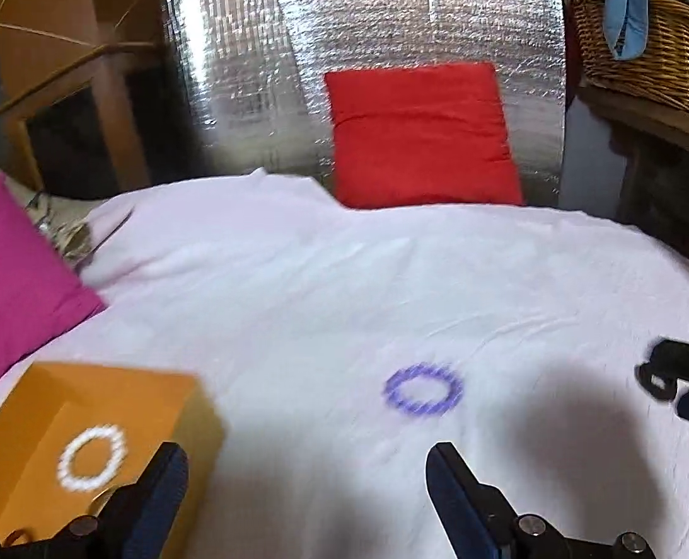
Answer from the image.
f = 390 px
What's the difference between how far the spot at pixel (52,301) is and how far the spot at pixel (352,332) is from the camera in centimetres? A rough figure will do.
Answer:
6 cm
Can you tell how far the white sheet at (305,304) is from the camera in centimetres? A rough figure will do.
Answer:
42 cm
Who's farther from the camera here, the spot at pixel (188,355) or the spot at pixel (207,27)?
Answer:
The spot at pixel (207,27)
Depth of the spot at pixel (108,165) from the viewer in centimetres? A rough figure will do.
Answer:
81 cm
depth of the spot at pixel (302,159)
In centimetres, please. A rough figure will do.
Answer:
101 cm
